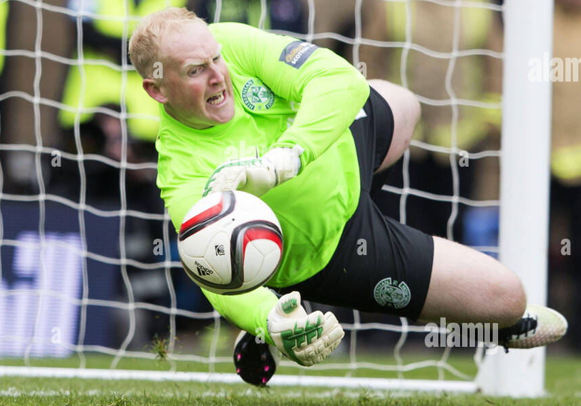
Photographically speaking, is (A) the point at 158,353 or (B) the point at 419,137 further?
(B) the point at 419,137

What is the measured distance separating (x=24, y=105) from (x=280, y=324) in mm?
10755

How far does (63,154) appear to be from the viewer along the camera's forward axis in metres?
11.2

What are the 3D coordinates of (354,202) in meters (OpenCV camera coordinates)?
(0.24, 0.00, 7.97)

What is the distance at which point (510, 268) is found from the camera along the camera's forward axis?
32.0 feet

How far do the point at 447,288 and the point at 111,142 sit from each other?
6.15m

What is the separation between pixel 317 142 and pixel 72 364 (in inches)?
201

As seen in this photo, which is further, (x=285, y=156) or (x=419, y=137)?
(x=419, y=137)

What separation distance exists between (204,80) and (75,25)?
768cm

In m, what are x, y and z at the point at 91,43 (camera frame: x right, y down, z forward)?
(-1.26, -1.01, 13.49)

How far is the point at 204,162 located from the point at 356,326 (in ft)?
11.6

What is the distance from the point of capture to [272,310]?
6.94 m

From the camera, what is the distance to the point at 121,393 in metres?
8.54

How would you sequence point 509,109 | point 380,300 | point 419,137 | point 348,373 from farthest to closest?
point 419,137
point 348,373
point 509,109
point 380,300

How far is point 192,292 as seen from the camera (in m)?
14.6

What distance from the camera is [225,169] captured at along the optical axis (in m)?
6.67

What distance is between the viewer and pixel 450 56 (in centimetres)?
1134

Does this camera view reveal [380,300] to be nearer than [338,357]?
Yes

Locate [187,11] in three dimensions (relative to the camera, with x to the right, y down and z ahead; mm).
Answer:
(-364, -680, 7562)

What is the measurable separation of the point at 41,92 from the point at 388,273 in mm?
8915

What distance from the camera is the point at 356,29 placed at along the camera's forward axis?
12470mm

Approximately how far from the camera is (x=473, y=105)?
12.4m

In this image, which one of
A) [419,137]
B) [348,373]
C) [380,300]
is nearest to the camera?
[380,300]
